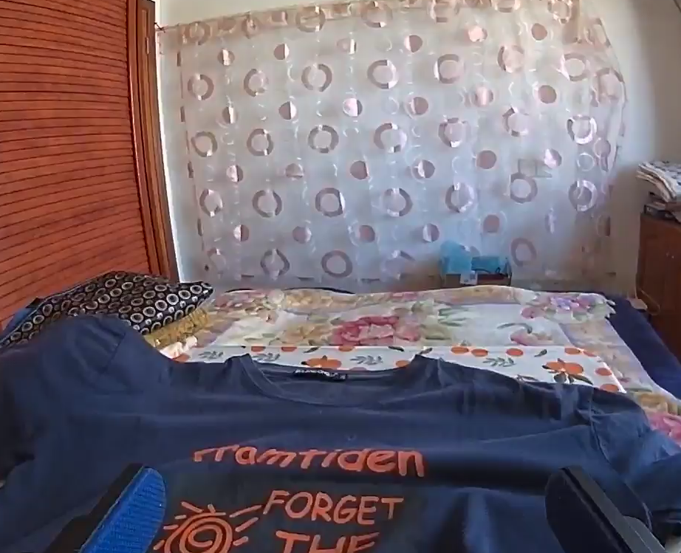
In this image, the depth of the point at (x=5, y=296) is roughly 2.8 ft.
Seen from the camera, the point at (x=413, y=489) lies at a depth of 1.0 ft.
Checking the point at (x=172, y=185) against the point at (x=146, y=144), the farther from the camera turns out to be the point at (x=172, y=185).
Out of the point at (x=23, y=87) and the point at (x=328, y=218), the one further from the camera is the point at (x=328, y=218).
From the look of it, the point at (x=404, y=52) is 6.6 ft from the camera.
